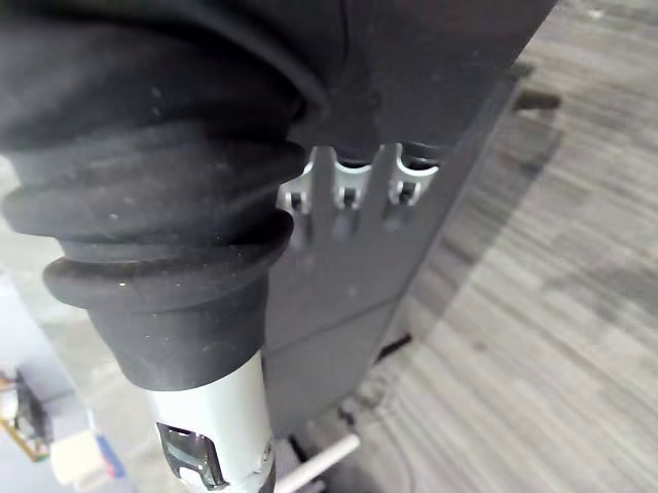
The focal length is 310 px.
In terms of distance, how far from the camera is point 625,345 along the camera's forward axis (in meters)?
0.57

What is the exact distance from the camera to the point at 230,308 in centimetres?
6.4

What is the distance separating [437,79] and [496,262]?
774 millimetres

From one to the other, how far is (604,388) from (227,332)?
845 millimetres

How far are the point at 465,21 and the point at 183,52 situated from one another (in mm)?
46

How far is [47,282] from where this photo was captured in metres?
0.06

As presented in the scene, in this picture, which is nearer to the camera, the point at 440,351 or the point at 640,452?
the point at 640,452

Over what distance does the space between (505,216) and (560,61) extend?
0.960 feet

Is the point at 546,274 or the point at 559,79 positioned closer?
the point at 559,79

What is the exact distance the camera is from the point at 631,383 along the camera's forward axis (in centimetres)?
57.3

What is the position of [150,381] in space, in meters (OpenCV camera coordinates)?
(-0.038, 0.027, 0.069)

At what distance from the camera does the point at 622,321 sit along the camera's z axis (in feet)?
1.84

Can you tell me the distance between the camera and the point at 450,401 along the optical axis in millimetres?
995

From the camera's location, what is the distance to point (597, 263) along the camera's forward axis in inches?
22.36

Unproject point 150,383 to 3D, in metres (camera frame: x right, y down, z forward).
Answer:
(-0.038, 0.028, 0.069)

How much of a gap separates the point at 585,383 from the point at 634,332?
162 mm

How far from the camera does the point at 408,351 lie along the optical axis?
1.10 m

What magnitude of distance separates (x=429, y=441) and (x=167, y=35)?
54.61 inches

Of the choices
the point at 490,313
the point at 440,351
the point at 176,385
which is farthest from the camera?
the point at 440,351

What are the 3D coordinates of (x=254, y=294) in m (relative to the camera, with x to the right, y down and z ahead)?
(-0.015, 0.008, 0.068)

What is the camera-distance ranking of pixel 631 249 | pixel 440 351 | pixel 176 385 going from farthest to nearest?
pixel 440 351, pixel 631 249, pixel 176 385

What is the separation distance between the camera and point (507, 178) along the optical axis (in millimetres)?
655

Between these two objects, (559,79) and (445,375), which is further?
(445,375)
